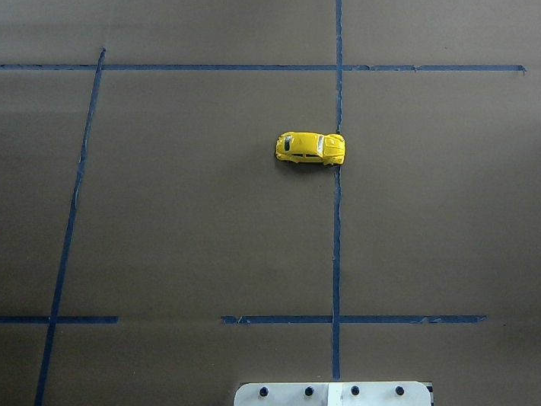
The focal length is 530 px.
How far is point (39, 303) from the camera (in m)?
0.759
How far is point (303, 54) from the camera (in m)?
0.904
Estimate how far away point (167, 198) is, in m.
0.818
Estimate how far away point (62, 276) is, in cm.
77.3
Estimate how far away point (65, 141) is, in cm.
85.1
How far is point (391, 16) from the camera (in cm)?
93.3
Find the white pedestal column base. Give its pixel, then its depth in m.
(288, 393), 0.708 m
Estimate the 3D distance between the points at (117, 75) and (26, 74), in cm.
15.4
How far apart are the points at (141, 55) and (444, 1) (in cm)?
53.1
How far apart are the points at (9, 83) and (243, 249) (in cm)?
49.1
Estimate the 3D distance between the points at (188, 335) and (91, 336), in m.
0.134
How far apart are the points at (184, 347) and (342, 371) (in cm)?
22.2
